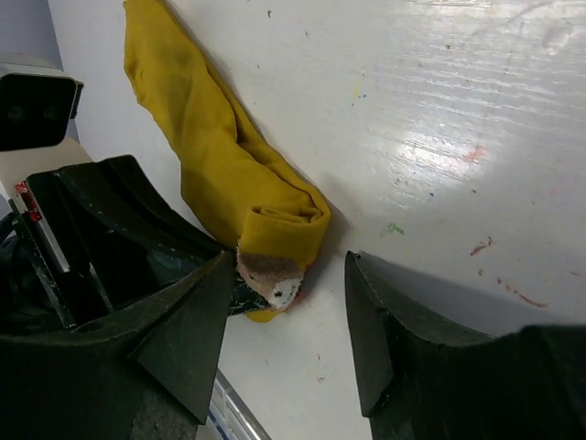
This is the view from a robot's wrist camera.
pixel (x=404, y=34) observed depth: 11 cm
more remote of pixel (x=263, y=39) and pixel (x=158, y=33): pixel (x=158, y=33)
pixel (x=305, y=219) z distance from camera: 15 cm
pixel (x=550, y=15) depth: 8 cm
